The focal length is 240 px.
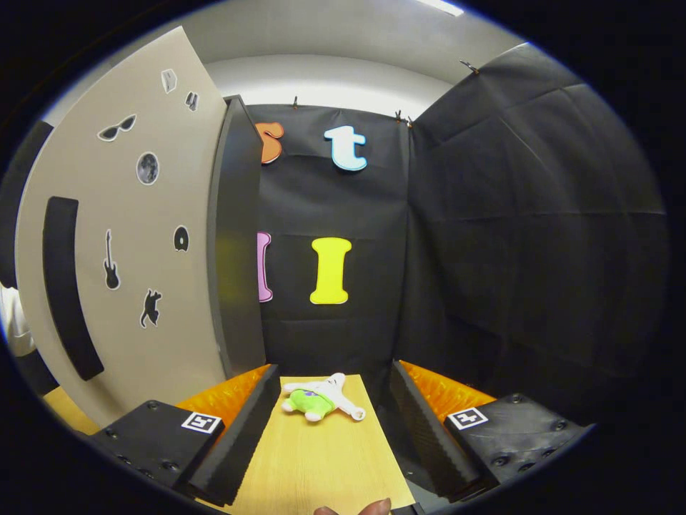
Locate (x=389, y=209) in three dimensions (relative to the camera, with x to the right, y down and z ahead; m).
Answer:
(0.188, -0.218, 0.883)

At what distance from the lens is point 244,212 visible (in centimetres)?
49.5

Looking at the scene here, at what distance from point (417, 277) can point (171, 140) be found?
853 mm

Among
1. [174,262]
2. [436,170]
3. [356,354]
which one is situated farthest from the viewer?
[356,354]

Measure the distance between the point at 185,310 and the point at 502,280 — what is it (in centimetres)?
65.4

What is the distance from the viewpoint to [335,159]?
0.814m

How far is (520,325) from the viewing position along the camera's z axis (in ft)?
1.283

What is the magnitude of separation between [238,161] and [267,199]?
358 mm

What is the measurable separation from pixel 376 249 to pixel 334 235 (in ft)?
0.572

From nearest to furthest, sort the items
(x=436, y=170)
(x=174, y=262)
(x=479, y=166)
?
(x=174, y=262) < (x=479, y=166) < (x=436, y=170)

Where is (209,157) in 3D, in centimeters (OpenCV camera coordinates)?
(-23.0, -20.3, 31.7)

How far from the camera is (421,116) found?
0.770 meters

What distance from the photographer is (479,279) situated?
21.46 inches

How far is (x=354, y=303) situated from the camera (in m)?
0.868

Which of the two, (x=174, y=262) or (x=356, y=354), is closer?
(x=174, y=262)

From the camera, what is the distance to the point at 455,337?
2.003 ft

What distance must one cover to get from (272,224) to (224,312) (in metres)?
0.486

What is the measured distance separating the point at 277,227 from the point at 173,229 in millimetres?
553

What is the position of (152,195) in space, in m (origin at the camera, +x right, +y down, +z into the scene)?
(-0.215, -0.083, 0.186)

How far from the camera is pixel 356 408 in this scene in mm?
456

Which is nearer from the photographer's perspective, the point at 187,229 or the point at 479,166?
the point at 187,229

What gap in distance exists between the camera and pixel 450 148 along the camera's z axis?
0.635m

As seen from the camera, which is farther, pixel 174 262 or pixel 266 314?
pixel 266 314
